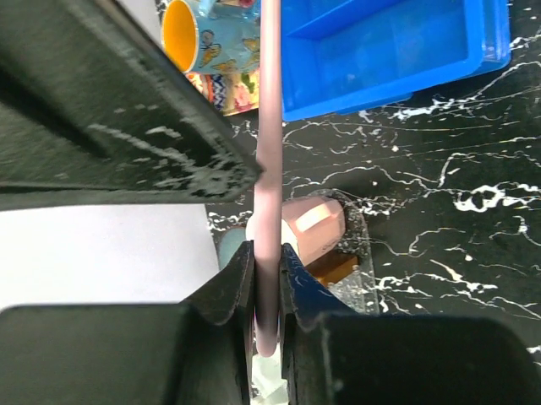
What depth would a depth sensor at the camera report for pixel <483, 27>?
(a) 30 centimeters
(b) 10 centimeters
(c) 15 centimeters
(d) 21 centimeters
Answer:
d
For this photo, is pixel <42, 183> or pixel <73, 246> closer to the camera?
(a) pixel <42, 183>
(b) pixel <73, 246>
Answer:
a
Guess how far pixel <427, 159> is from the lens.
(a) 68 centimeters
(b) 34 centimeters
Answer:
b
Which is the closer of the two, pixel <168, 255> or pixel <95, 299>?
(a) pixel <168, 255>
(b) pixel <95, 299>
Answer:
b
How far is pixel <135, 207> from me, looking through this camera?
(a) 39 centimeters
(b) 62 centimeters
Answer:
b
